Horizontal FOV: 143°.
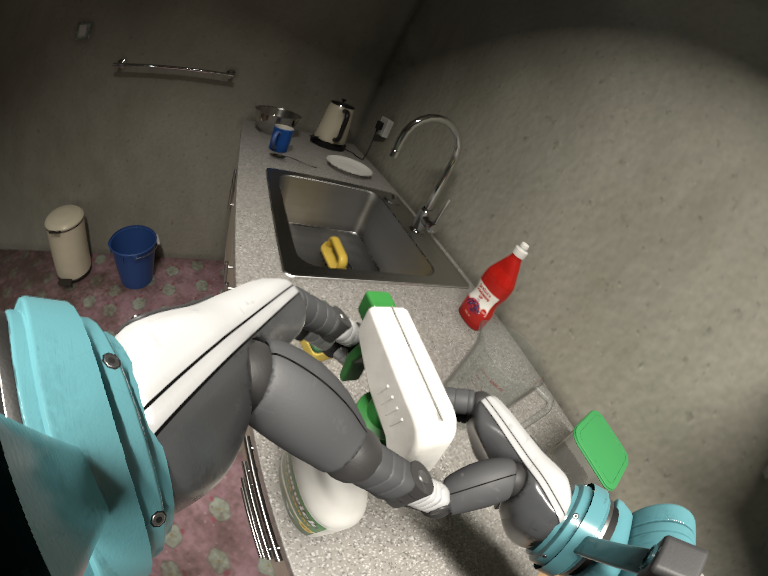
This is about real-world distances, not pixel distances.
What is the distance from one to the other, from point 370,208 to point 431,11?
1035 mm

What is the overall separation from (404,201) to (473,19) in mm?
796

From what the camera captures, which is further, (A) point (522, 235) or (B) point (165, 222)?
(B) point (165, 222)

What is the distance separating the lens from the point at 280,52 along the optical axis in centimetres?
109.1

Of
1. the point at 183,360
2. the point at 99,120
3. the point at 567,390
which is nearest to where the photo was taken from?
the point at 183,360

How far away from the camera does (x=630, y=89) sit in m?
0.425

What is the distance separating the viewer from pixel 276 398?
0.247 feet

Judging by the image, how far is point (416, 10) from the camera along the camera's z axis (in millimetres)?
1110

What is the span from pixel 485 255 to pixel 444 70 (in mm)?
755

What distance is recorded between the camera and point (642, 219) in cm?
45.1

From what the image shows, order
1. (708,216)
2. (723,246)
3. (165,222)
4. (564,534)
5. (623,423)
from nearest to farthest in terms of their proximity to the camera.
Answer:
1. (564,534)
2. (723,246)
3. (708,216)
4. (623,423)
5. (165,222)

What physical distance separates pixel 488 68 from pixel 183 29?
1.303 m

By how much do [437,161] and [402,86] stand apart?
1.736 feet

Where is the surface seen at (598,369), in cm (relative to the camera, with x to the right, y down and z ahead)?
(45.2, 17.2, 52.4)

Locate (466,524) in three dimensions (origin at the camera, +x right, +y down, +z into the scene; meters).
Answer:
(0.112, 0.320, 0.320)

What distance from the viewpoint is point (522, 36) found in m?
0.650

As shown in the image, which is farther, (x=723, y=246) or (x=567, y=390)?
(x=567, y=390)

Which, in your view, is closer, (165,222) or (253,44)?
(253,44)

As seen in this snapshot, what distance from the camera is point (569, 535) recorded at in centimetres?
10.6

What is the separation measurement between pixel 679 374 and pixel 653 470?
0.205 m

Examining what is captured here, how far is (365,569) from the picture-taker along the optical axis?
0.784ft

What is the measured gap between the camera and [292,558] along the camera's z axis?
0.733 ft

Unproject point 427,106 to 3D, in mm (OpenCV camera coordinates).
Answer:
(169, -703, 1044)
